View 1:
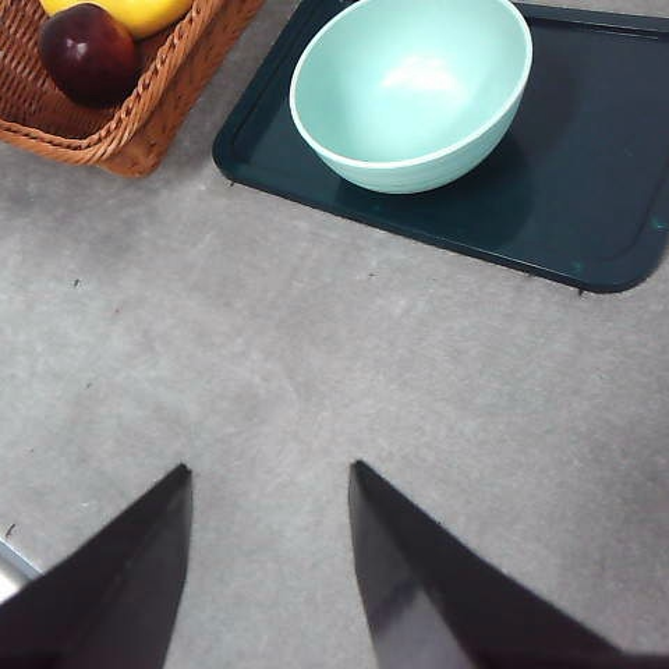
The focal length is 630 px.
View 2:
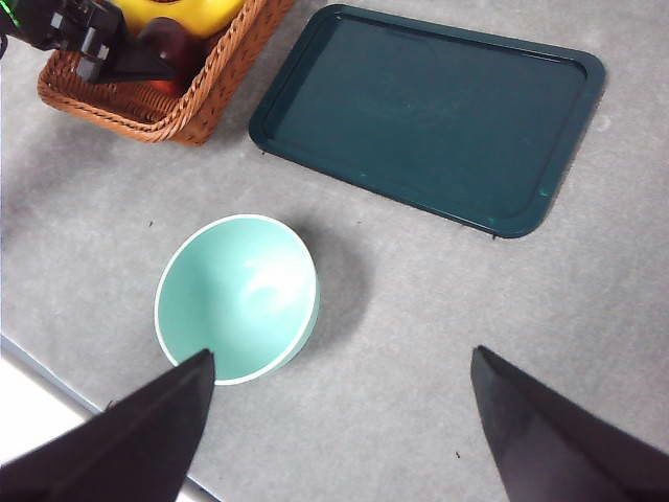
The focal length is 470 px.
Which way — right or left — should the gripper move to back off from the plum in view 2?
right

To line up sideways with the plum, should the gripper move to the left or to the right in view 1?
left

